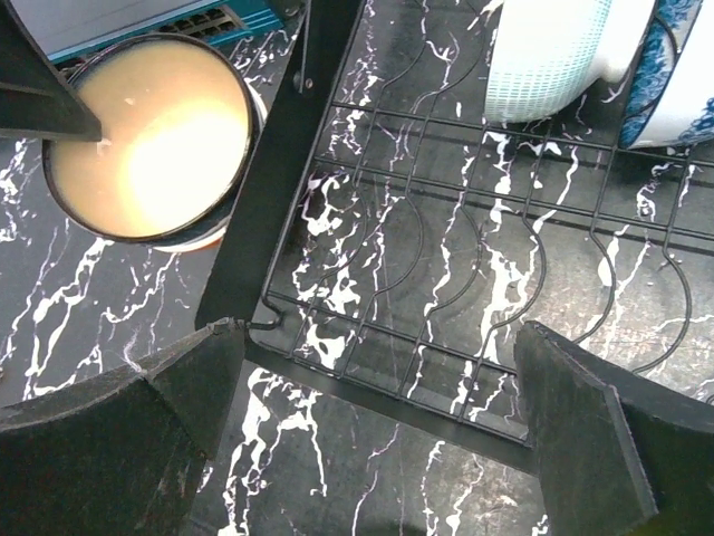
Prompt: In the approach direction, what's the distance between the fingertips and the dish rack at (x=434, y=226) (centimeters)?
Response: About 13.3 centimeters along the axis.

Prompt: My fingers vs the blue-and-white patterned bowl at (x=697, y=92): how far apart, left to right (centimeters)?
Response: Roughly 12.1 centimeters right for the blue-and-white patterned bowl at (x=697, y=92).

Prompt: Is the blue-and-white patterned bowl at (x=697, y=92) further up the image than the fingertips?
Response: Yes.

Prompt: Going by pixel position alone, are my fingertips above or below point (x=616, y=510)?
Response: The fingertips appear above point (x=616, y=510) in the shot.

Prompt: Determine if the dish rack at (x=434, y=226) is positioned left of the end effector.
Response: No.

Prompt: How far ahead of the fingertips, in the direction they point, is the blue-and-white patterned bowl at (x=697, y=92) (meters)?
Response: 0.084 meters.

